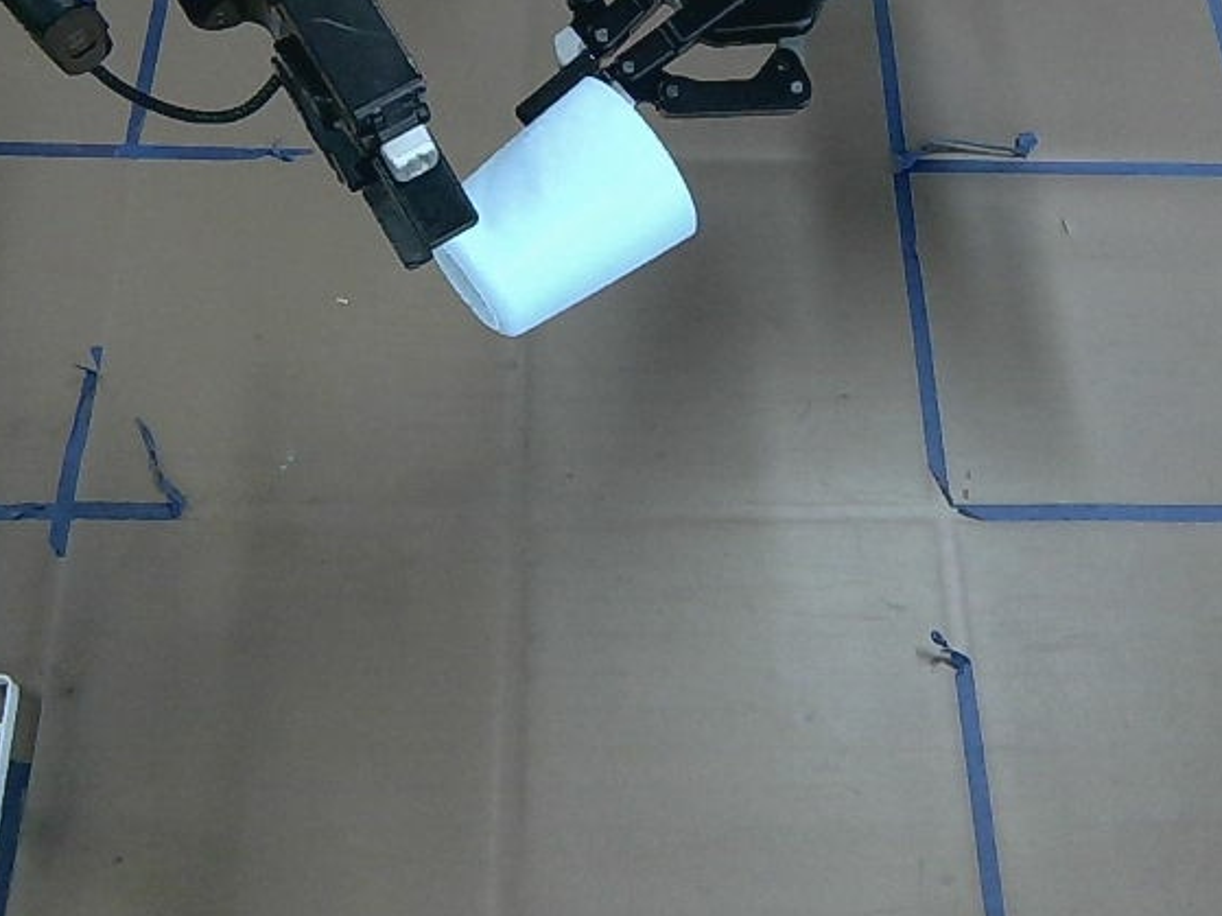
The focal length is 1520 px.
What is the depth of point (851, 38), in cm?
103.3
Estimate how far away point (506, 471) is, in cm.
86.6
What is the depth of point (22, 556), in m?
0.831
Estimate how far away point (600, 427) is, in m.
0.882
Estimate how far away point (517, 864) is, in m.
0.761
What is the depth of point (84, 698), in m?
0.796
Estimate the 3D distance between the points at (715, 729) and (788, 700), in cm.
4.1
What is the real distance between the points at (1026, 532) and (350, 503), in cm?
38.2
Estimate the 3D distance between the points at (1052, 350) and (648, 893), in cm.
39.5
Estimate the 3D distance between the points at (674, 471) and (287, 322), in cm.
24.7
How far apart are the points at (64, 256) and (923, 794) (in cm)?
58.5
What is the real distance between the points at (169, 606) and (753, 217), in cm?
41.3
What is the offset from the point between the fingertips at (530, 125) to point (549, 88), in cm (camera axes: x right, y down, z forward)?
0.8, -1.3, -1.1
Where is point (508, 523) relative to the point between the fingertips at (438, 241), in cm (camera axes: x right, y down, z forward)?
0.2, 15.0, 27.7
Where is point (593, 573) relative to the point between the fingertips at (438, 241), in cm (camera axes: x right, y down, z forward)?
5.0, 17.5, 26.1
